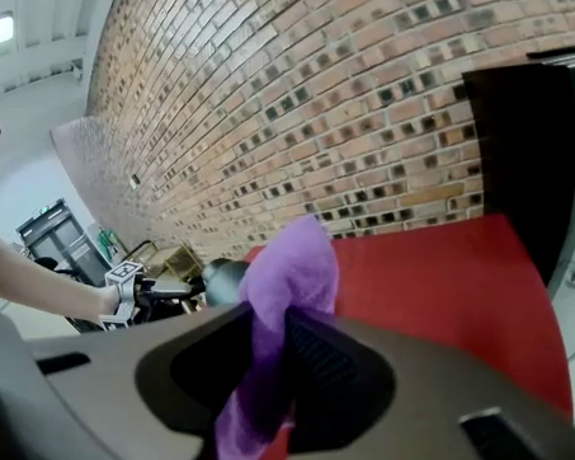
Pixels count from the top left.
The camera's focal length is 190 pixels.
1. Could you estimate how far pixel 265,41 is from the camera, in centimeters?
45.9 centimeters or so.
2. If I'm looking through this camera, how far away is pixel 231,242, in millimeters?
Looks like 1290 millimeters.
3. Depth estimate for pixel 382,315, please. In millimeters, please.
Close to 323 millimeters.
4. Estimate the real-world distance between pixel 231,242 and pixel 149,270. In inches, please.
Best guess: 52.5 inches.
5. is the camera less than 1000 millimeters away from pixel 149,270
No.
